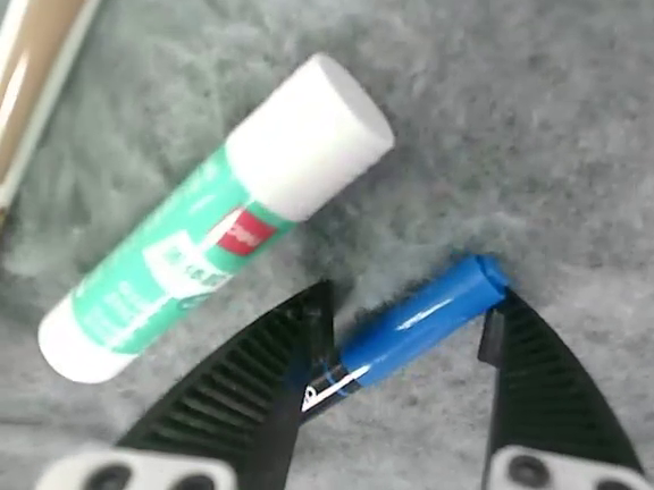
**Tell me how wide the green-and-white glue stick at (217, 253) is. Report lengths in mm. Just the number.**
18

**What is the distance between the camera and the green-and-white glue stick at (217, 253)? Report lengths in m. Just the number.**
0.092

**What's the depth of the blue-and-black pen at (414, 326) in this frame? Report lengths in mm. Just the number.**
114

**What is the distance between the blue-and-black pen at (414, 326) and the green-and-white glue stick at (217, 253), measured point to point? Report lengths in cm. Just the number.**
4.7

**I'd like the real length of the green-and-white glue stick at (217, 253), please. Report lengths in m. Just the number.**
0.084

